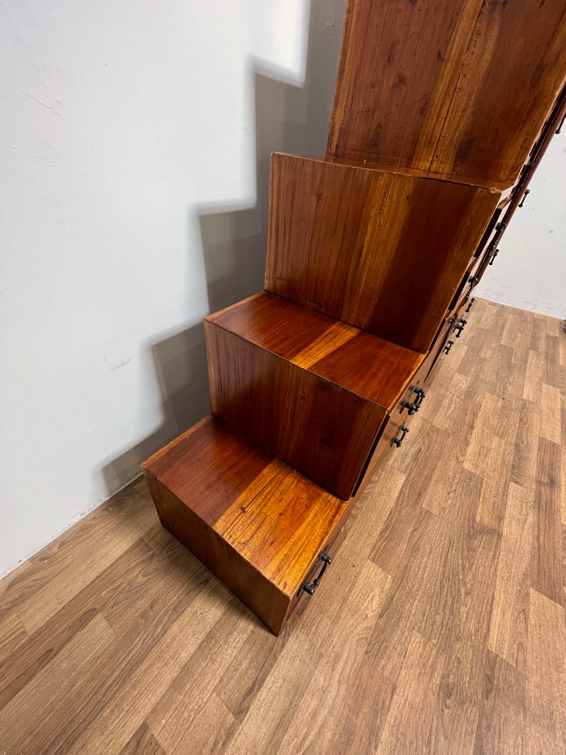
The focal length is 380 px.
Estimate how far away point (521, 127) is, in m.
0.629
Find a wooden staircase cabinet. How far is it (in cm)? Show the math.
Pixel: (373, 242)
Endpoints: (269, 226), (471, 257)
Span in pixels = √((471 - 269)² + (257 - 226)²) = 204 px
Real span ≈ 35.5 cm
Depth = focal length × real span / span in pixels = 380 × 35.5 / 204 = 66.1 cm
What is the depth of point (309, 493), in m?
0.760
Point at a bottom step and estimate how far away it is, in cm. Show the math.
Pixel: (244, 515)
Endpoints: (170, 443), (315, 585)
Span in pixels = √((315 - 170)² + (585 - 443)²) = 203 px
Real span ≈ 39.5 cm
Depth = focal length × real span / span in pixels = 380 × 39.5 / 203 = 73.9 cm
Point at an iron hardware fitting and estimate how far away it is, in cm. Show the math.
Pixel: (319, 577)
Endpoints: (308, 592), (328, 555)
Span in pixels = √((328 - 308)² + (592 - 555)²) = 42 px
Real span ≈ 7.9 cm
Depth = focal length × real span / span in pixels = 380 × 7.9 / 42 = 71.5 cm
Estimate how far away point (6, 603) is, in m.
0.794
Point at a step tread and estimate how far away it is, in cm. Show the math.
Pixel: (324, 346)
Endpoints: (223, 309), (408, 381)
Span in pixels = √((408 - 223)² + (381 - 309)²) = 199 px
Real span ≈ 35.9 cm
Depth = focal length × real span / span in pixels = 380 × 35.9 / 199 = 68.6 cm
